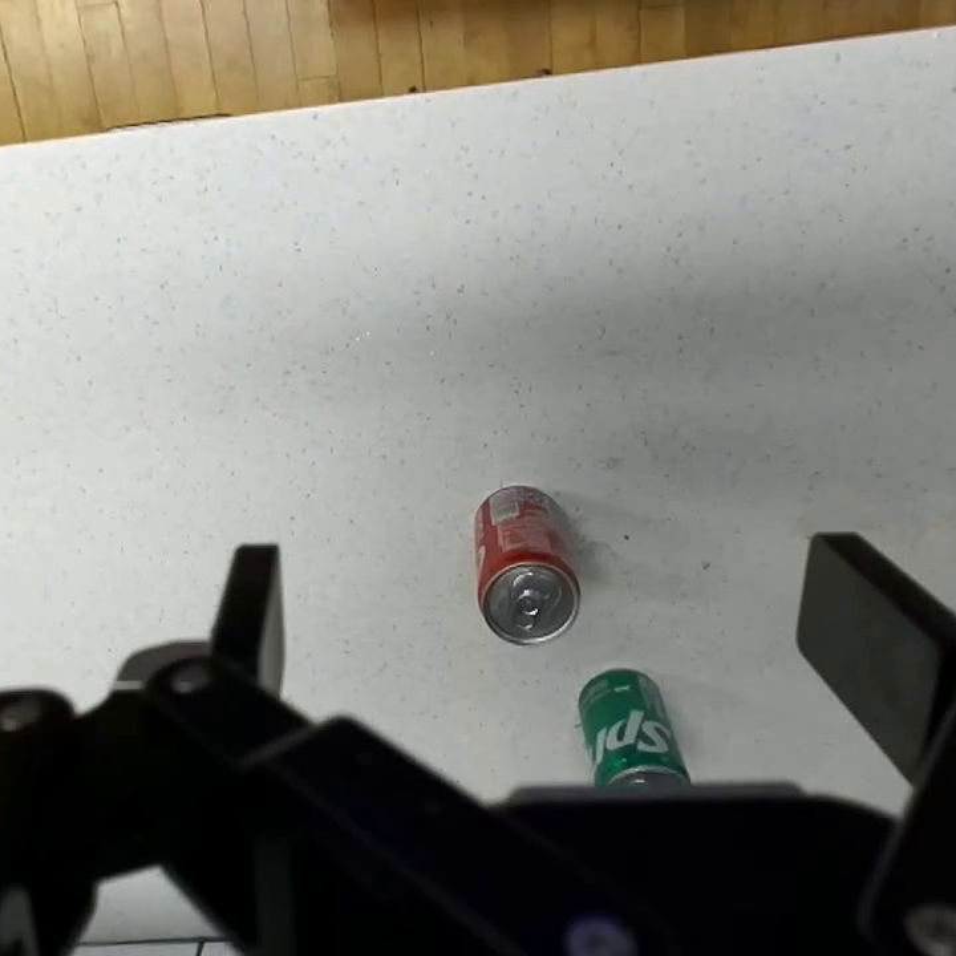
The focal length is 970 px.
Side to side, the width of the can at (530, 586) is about 5.1 centimetres.
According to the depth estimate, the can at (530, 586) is 53.9 centimetres from the camera.
